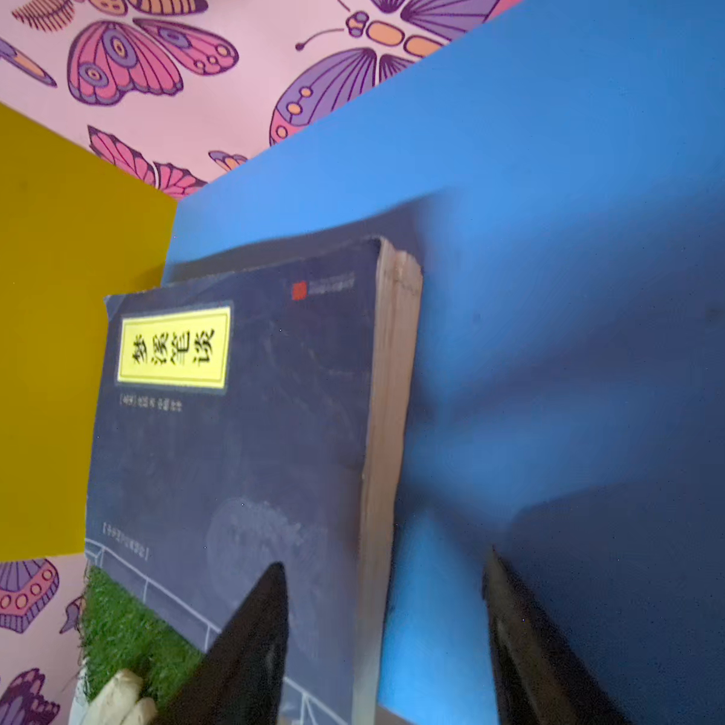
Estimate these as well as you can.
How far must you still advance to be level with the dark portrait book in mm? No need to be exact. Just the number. 60
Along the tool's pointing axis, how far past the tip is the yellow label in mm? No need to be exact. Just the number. 97
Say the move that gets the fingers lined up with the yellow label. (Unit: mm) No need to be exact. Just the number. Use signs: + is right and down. (-89, -9)
